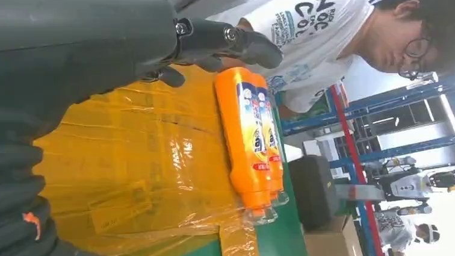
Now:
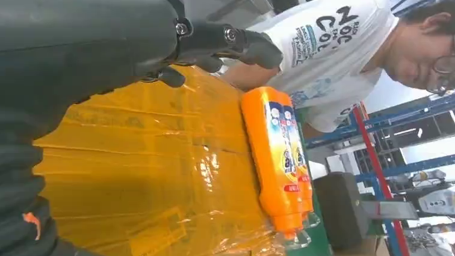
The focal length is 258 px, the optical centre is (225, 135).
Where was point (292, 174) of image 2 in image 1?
[261, 154]
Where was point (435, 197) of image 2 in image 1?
[405, 182]
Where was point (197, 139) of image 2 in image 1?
[166, 116]
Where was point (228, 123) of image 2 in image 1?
[200, 103]
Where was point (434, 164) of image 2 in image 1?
[406, 151]
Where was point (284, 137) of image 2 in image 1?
[256, 117]
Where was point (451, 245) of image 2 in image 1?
[417, 226]
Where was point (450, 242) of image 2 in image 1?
[416, 223]
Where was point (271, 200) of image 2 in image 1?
[241, 178]
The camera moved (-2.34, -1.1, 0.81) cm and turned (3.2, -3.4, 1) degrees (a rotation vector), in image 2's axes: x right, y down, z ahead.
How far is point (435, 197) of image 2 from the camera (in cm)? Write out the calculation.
Match in image 1: (405, 182)
Lens distortion: small
Without the rotation = (405, 182) rotated by (-3.2, 3.4, -1) degrees = (432, 196)
Disparity in x = 432 - 435 = -3 px, too small to triangulate
Depth ≈ 249.3 cm
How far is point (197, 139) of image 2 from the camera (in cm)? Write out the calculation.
Match in image 1: (166, 116)
Lens distortion: small
Without the rotation = (166, 116) rotated by (-3.2, 3.4, -1) degrees = (182, 131)
Disparity in x = 182 - 197 = -15 px
Pixels from centre = 182 - 225 = -43 px
Depth = (focal length · move right - pixels from centre · move ahead) / disparity = (258 · (-2.34) - (-43) · 0.81) / (-15) = (-603.72 - (-34.83)) / (-15) = -568.89 / (-15) = 37.9 cm
